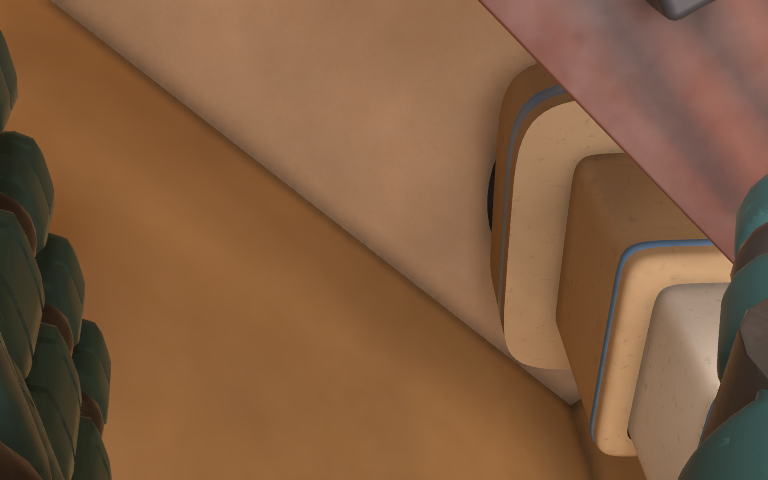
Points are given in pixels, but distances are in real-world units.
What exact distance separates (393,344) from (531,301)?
23.9cm

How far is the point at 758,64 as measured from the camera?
37.5 cm

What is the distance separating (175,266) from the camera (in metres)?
0.90

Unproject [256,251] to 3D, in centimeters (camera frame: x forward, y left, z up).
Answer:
(105.5, 19.1, -1.7)

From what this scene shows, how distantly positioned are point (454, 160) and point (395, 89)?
168 mm

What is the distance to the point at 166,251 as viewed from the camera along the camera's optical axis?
2.967 feet

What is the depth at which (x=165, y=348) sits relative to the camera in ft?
2.60

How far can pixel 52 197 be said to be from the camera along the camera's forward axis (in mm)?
168

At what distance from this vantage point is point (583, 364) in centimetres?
100.6

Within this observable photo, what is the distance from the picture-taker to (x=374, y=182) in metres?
1.27

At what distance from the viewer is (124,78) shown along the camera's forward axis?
1104 mm

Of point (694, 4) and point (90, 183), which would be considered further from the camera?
point (90, 183)

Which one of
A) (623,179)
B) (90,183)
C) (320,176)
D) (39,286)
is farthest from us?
(320,176)

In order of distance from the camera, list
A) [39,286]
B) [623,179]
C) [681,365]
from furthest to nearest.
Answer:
[623,179] > [681,365] > [39,286]

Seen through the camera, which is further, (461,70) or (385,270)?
(385,270)

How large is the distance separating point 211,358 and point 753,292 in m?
0.77

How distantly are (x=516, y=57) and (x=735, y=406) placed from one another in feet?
3.59

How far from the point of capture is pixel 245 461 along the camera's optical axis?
770 mm

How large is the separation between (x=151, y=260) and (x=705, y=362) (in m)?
0.64

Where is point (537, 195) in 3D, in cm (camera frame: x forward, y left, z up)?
(105.8, -23.0, 6.7)

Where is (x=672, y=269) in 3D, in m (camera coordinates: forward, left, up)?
(0.796, -0.325, -0.033)

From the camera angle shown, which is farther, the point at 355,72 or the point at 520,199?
the point at 355,72

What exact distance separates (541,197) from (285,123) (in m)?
0.45
